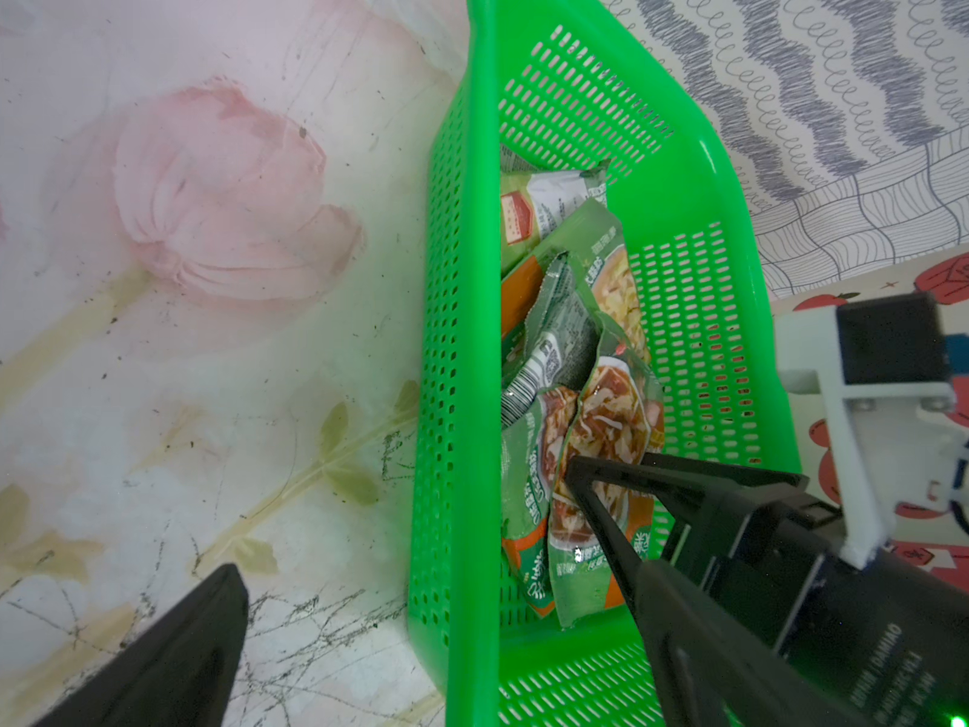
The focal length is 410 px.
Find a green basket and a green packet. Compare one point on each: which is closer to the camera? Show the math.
Green basket: pixel (565, 92), depth ≈ 26.8 cm
Green packet: pixel (532, 437), depth ≈ 18.5 cm
Comparison: 18.5 < 26.8
Closer to the camera: green packet
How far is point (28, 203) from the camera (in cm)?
15.2
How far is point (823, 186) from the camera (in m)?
0.49
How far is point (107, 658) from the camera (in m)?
0.14
